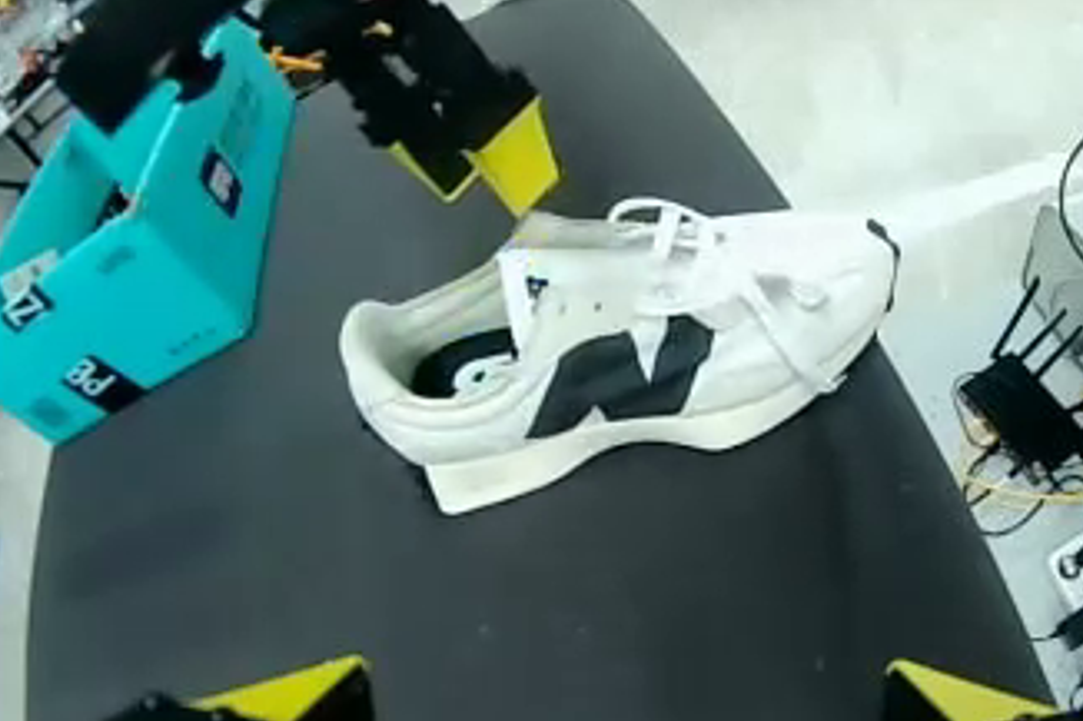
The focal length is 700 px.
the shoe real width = 116 millimeters.
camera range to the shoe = 322 millimeters.
